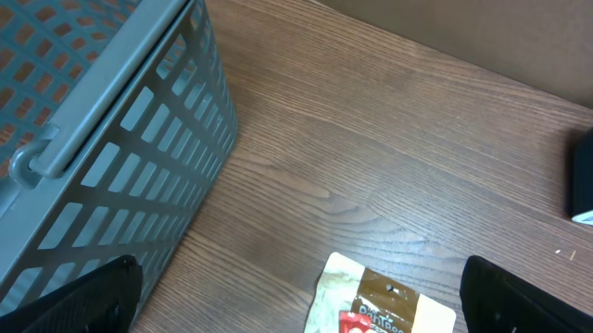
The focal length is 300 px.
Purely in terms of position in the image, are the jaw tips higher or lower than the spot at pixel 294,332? Higher.
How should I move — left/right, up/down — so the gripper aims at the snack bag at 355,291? 6.7cm right, 21.2cm down.
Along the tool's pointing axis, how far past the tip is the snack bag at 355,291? 17.9cm.
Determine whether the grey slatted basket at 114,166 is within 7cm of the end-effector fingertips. No.
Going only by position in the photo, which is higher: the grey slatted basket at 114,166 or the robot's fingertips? The grey slatted basket at 114,166.
